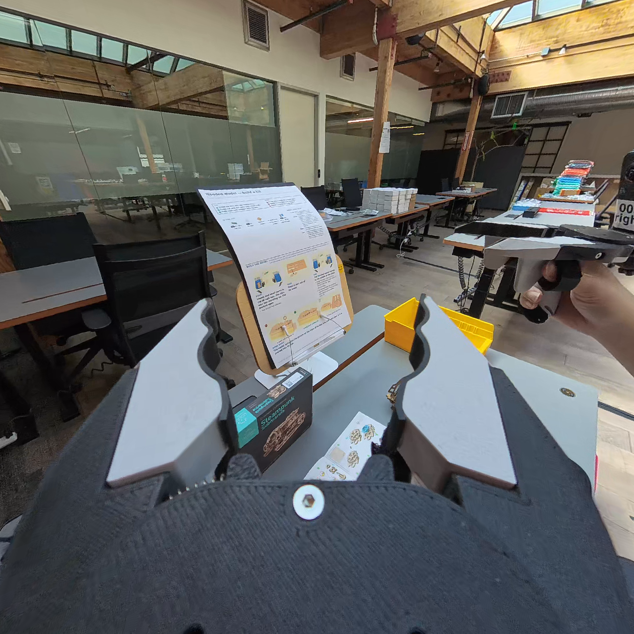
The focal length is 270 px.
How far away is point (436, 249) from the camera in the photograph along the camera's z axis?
182.26 inches

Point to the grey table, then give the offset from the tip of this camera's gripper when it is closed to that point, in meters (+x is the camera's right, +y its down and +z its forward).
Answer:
(370, 363), offset (0.172, 0.163, 0.696)

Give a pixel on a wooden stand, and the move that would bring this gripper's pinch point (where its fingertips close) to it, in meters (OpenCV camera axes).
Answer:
(250,325), offset (-0.144, 0.033, 0.422)

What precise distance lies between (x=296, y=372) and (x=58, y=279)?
1.764 meters

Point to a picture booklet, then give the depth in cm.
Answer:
[350,446], 60.0 cm

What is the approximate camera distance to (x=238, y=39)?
3.550 m

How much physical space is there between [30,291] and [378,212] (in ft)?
10.527

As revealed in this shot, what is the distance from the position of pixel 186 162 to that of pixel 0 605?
4.538m

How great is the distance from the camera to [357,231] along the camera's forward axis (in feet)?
9.566

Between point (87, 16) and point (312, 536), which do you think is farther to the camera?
point (87, 16)

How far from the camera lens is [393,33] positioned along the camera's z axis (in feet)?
12.202

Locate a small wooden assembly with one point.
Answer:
(393, 394)

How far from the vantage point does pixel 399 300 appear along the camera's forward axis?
9.706ft

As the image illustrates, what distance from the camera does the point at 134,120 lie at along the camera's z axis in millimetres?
3113

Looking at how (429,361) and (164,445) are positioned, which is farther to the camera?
(429,361)

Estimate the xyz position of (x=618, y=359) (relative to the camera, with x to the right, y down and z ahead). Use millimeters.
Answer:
(346, 49, 305)

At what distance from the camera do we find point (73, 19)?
2483mm

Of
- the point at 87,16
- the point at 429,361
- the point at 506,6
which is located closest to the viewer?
the point at 429,361

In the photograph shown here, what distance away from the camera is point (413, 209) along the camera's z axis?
12.214 feet

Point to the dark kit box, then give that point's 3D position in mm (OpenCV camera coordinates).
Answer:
[274,422], at (-81, 201, 509)

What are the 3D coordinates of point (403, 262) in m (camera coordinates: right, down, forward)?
(1.304, -0.823, 4.032)

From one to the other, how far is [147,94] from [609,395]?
5.285 meters
